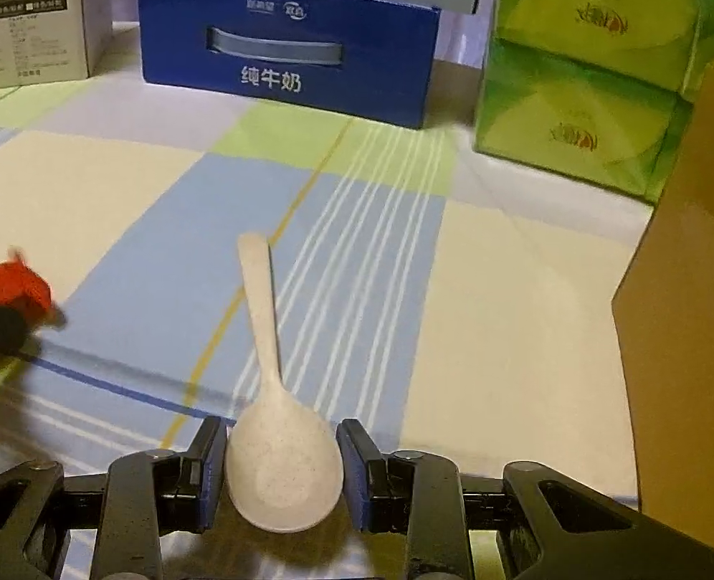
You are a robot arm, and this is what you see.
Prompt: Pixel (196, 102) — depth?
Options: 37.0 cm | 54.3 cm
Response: 37.0 cm

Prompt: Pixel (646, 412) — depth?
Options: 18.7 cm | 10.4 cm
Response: 18.7 cm

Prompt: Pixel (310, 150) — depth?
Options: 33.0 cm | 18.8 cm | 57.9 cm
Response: 33.0 cm

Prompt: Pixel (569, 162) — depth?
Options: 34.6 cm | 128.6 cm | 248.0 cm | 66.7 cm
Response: 34.6 cm

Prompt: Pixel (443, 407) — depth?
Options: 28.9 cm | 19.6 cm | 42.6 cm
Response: 19.6 cm

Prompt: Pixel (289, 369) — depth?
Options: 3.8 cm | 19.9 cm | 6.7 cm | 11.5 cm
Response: 19.9 cm

